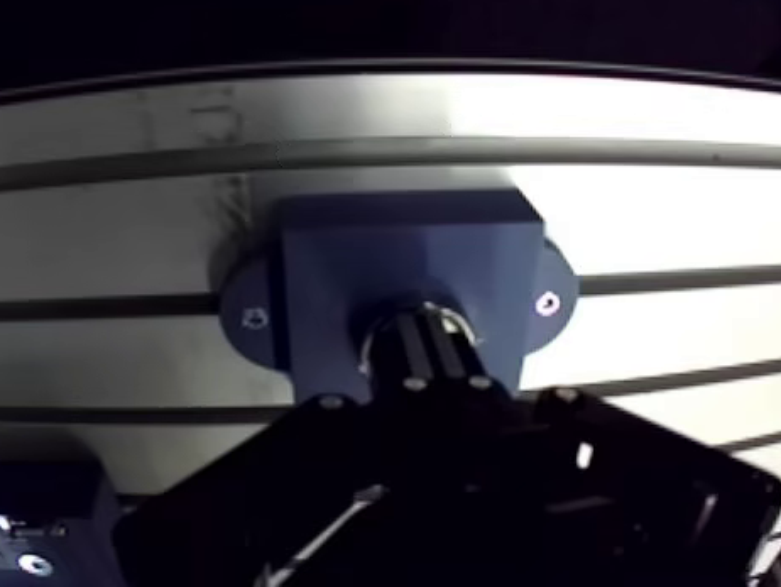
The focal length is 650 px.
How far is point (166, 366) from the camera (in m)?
0.229
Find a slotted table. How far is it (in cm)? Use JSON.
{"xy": [705, 205], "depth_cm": 19.8}
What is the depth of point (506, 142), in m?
0.193
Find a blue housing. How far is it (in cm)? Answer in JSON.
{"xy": [333, 256], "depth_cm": 17.9}
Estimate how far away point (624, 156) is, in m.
0.194
